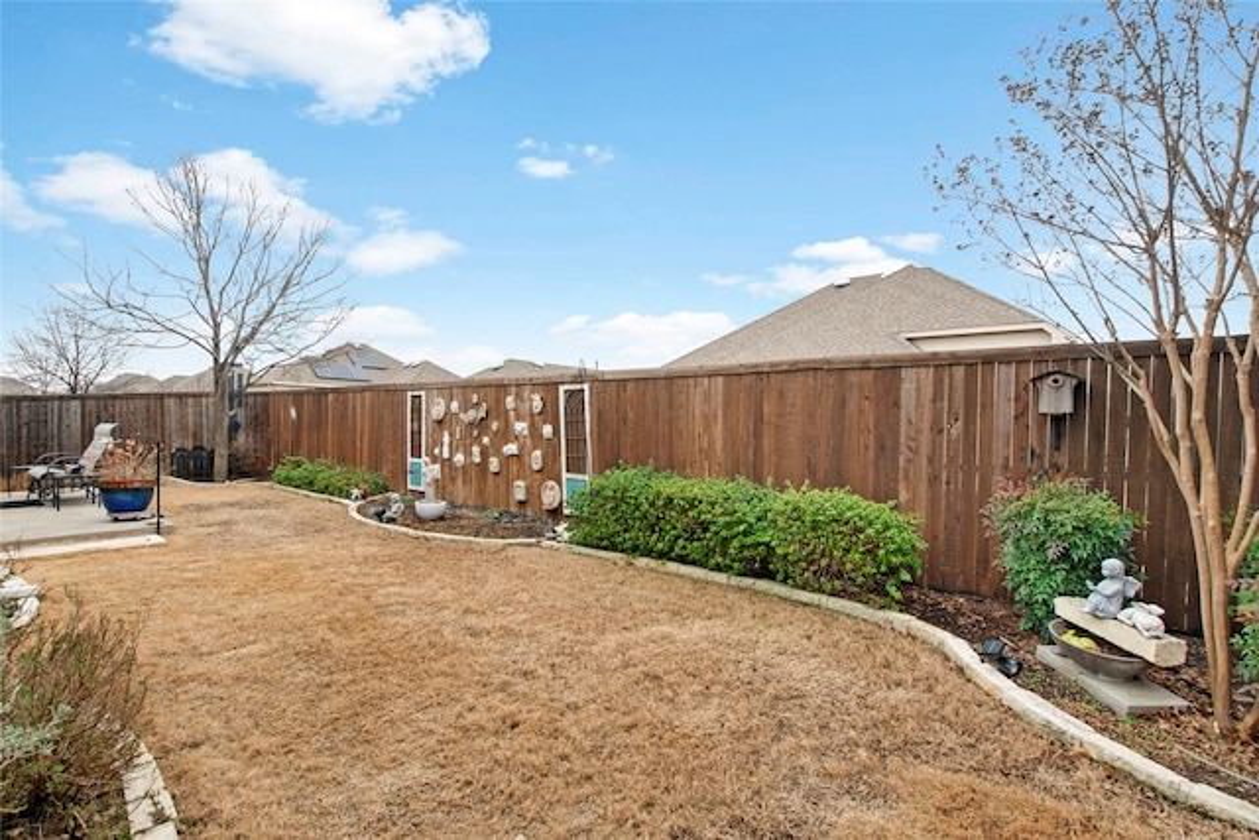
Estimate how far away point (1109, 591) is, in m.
2.895
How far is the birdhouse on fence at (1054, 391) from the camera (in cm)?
379.3
